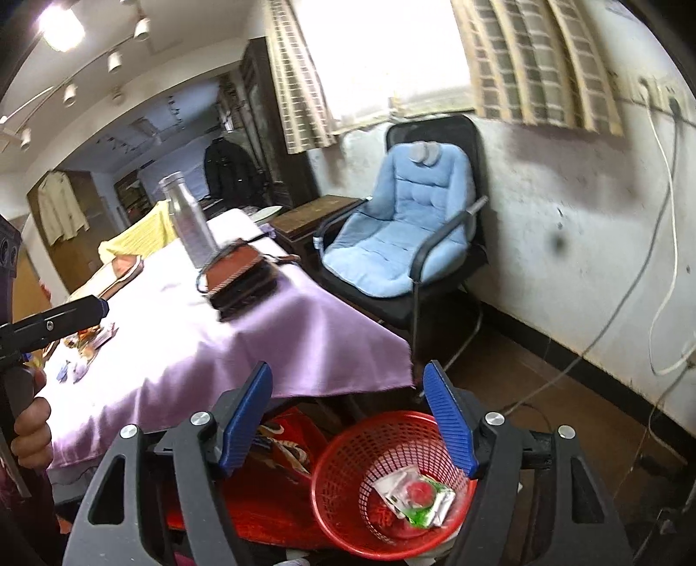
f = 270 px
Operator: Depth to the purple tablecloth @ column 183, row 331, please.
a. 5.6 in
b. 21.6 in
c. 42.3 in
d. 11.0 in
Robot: d
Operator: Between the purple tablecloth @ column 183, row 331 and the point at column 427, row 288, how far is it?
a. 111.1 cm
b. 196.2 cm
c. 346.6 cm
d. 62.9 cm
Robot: d
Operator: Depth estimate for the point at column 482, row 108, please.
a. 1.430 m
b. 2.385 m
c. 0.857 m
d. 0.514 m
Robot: d
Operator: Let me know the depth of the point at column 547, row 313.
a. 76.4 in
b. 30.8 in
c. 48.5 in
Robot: b
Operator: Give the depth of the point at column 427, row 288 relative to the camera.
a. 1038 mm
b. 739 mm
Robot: b
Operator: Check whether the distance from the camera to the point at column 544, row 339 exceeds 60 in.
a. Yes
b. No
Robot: b
